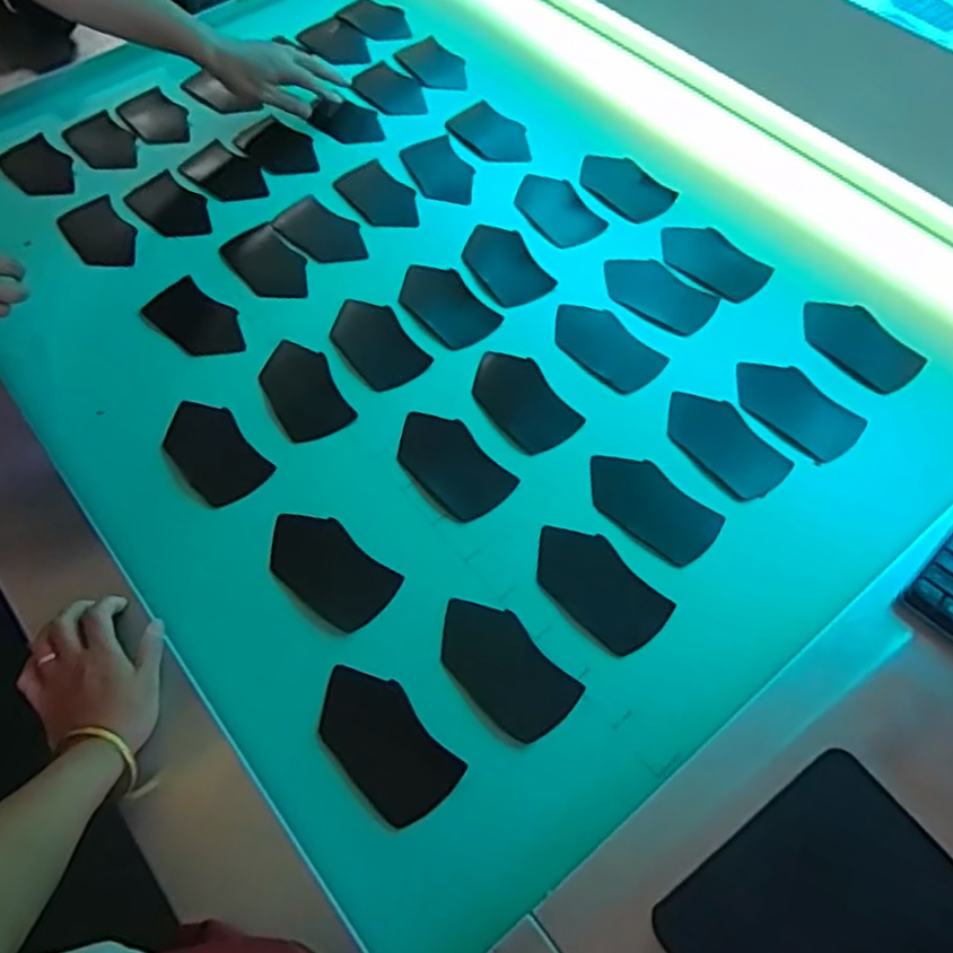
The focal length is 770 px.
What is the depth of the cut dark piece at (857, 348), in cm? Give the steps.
Edge pixels: (807, 303), (909, 384)
Real span ≈ 14.6 cm
Span in the image = √((909 − 807)² + (384 − 303)²) = 130 px
Depth = focal length × real span ÷ span in the image = 770 × 14.6 ÷ 130 = 86.5 cm
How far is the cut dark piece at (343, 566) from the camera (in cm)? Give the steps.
Edge pixels: (276, 519), (383, 610)
Real span ≈ 13.3 cm
Span in the image = √((383 − 276)² + (610 − 519)²) = 140 px
Depth = focal length × real span ÷ span in the image = 770 × 13.3 ÷ 140 = 73.2 cm
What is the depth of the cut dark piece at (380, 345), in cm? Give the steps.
Edge pixels: (344, 302), (411, 381)
Real span ≈ 11.7 cm
Span in the image = √((411 − 344)² + (381 − 302)²) = 104 px
Depth = focal length × real span ÷ span in the image = 770 × 11.7 ÷ 104 = 86.6 cm
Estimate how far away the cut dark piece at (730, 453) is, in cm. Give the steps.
Edge pixels: (672, 396), (773, 489)
Real span ≈ 14.2 cm
Span in the image = √((773 − 672)² + (489 − 396)²) = 137 px
Depth = focal length × real span ÷ span in the image = 770 × 14.2 ÷ 137 = 79.8 cm
